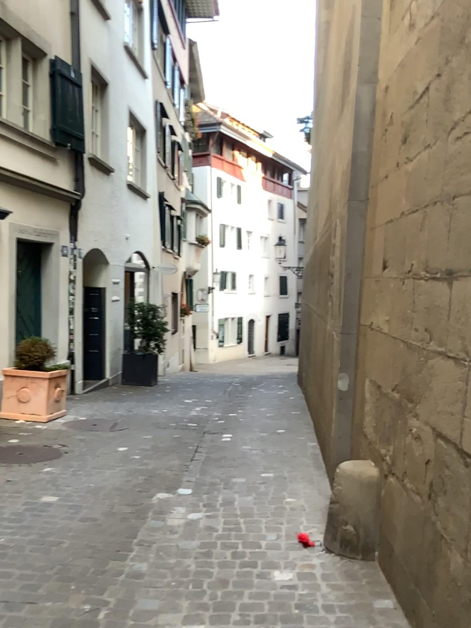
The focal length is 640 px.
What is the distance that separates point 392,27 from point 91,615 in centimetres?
350

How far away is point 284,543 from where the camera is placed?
11.4 feet

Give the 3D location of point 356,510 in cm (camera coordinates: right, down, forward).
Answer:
(64, 105, 337)

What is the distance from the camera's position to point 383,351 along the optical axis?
352 cm

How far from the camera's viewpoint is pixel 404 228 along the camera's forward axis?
3.14 metres

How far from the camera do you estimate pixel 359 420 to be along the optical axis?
161 inches

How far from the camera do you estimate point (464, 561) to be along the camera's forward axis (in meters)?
2.06

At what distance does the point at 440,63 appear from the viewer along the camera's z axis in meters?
2.68

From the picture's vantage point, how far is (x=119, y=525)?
145 inches

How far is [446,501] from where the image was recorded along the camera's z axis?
2.27 metres

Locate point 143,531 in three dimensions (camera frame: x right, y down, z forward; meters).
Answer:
(-0.53, 1.24, 3.60)

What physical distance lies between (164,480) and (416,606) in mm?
2513

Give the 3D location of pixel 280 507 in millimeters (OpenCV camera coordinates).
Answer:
(295, 1249, 4083)

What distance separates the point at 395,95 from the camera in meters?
3.59

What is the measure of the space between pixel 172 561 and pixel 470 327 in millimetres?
1951

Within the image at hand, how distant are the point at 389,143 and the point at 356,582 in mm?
2372
